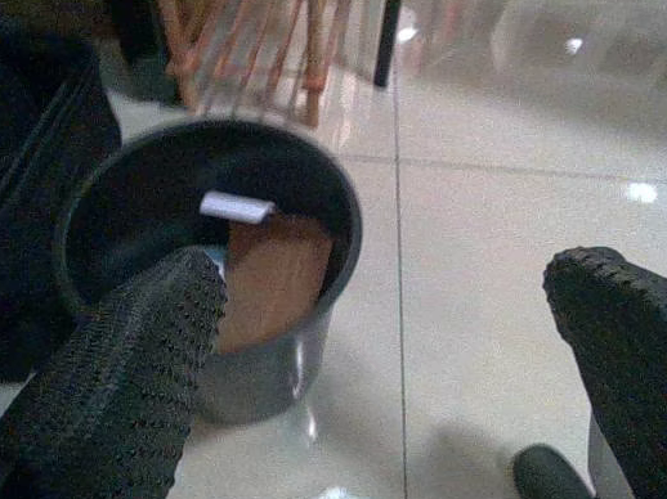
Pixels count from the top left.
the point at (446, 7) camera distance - 105.5 cm
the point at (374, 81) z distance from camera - 91.6 cm
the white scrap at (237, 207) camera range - 54.2 cm
